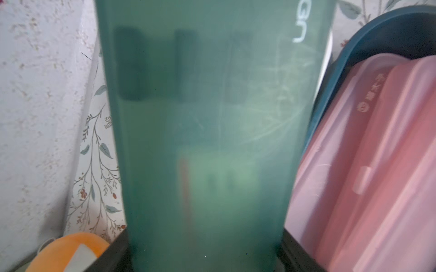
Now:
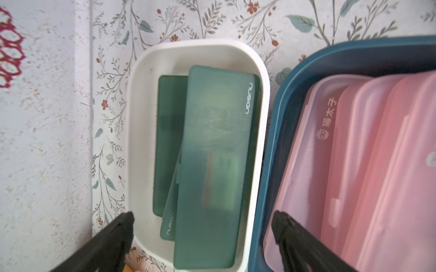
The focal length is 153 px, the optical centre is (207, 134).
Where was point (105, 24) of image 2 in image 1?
out of view
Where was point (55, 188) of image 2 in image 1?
[33, 145]
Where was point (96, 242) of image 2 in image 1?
on the gripper
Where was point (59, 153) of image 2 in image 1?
[46, 104]
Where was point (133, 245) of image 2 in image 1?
[122, 224]
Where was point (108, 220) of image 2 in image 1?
[94, 192]
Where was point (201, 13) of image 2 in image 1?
out of view
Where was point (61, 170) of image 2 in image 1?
[44, 125]
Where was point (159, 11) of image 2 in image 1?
out of view
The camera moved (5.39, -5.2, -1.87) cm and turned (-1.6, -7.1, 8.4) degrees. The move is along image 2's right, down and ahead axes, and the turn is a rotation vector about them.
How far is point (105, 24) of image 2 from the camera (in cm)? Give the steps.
Match in image 1: out of view, so can't triangulate
Depth by eye ≈ 26.6 cm
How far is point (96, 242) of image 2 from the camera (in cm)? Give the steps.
Match in image 1: it moves with the camera, so can't triangulate
Depth by eye ≈ 6.9 cm
